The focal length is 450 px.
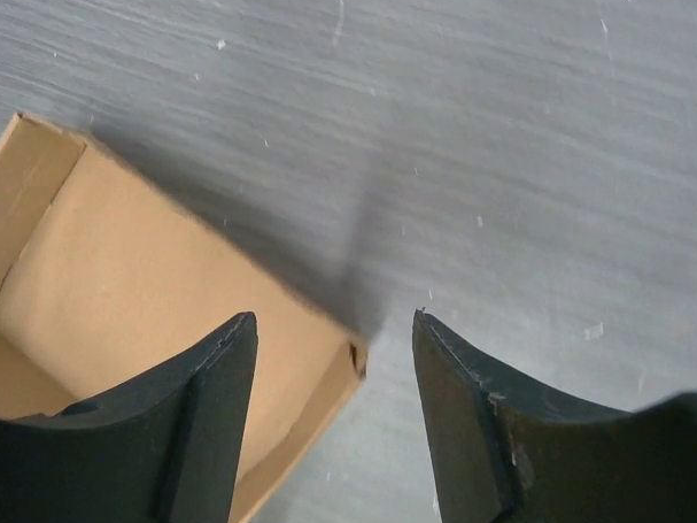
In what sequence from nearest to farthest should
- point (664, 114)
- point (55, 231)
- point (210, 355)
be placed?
point (210, 355) < point (664, 114) < point (55, 231)

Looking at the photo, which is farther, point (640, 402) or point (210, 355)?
point (640, 402)

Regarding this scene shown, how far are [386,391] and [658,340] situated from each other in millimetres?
178

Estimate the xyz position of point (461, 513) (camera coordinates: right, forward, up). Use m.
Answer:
(0.023, 0.093, -0.052)

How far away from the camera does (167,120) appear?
1.054 ft

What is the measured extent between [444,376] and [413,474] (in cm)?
24.7

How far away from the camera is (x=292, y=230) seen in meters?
0.315

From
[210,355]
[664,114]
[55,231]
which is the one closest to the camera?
[210,355]

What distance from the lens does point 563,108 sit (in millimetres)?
287

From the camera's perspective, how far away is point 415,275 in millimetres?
306

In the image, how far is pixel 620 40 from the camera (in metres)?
0.280

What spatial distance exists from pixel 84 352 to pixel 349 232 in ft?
0.749

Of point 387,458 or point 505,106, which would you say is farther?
point 387,458

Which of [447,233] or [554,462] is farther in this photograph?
[447,233]

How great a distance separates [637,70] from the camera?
0.280 metres

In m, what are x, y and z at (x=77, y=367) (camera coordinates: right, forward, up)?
(-0.213, 0.346, -0.083)

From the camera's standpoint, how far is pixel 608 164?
0.938 feet

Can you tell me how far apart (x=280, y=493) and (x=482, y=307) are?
20.0cm

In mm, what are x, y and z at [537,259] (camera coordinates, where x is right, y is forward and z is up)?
(123, 296, 1)

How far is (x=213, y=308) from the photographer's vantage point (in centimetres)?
32.7

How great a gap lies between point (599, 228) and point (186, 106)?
0.291 m

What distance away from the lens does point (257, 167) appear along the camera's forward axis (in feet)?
1.033

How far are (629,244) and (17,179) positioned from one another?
1.327 feet
